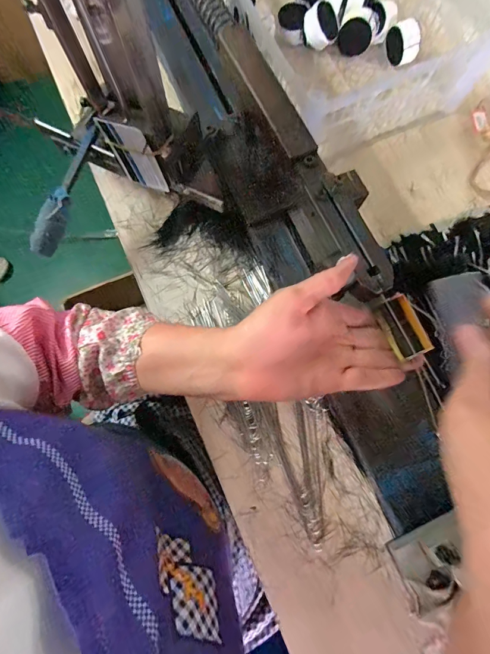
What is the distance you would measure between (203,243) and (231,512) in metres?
0.342

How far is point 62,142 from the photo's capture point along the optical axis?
41.1cm

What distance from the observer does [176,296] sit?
0.449 m

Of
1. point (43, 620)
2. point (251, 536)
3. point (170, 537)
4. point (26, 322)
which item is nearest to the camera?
point (43, 620)

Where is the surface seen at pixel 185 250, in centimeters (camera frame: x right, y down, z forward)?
(-8.2, -10.5, 46.1)

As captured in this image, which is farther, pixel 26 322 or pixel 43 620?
pixel 26 322

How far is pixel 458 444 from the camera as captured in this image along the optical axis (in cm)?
17.4

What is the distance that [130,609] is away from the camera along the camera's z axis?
0.181 meters

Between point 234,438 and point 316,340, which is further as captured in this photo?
point 234,438

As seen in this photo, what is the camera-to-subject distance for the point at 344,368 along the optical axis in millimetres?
268

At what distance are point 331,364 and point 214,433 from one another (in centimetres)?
20.5

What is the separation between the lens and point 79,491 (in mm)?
201

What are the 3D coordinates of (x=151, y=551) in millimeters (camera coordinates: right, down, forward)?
(-62, 148, 221)

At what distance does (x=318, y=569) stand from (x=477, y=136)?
0.621 metres

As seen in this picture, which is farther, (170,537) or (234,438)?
(234,438)

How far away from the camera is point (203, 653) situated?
7.87 inches

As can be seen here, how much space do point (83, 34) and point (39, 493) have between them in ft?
1.066

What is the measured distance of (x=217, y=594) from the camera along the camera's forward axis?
24.2cm

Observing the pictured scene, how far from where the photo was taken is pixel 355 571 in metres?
0.385

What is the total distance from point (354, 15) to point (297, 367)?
525 millimetres

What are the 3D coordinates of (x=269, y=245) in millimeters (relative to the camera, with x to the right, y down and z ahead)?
(32, -109, 444)

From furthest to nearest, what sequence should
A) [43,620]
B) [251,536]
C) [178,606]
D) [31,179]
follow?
1. [31,179]
2. [251,536]
3. [178,606]
4. [43,620]

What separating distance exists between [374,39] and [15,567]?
27.43 inches
